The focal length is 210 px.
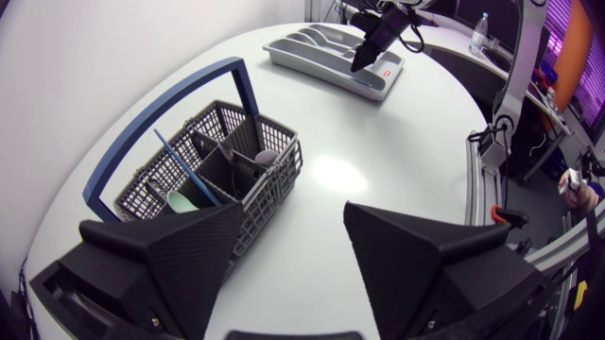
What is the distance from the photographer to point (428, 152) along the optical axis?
38.6cm

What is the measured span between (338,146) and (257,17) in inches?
32.63

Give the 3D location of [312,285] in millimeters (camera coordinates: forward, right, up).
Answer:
(251, 26, -179)

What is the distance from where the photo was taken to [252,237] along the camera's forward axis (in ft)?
0.899

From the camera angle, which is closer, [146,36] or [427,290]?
[427,290]

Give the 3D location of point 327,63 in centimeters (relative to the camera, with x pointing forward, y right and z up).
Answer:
(55.9, 9.5, 25.4)

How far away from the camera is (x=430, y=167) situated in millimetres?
364

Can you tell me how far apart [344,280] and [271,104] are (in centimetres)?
38.3

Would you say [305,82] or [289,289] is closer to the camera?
[289,289]

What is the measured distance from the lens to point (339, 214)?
31.6 cm

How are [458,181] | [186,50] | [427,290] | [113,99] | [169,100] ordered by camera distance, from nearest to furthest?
[427,290] < [169,100] < [458,181] < [113,99] < [186,50]

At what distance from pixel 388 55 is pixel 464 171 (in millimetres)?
439

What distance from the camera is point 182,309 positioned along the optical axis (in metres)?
0.049

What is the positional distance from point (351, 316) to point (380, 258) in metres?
0.239

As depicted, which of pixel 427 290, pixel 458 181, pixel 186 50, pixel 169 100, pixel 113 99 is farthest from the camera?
pixel 186 50

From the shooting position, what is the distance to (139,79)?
1.682 feet

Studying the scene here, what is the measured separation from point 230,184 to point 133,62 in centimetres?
53.3

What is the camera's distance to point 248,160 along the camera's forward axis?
246 millimetres

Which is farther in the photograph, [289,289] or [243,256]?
[243,256]

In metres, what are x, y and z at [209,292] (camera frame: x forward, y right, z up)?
(0.066, -0.032, -0.053)

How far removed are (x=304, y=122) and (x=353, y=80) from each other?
158mm

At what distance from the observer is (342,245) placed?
0.940ft

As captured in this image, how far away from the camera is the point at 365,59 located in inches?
15.73
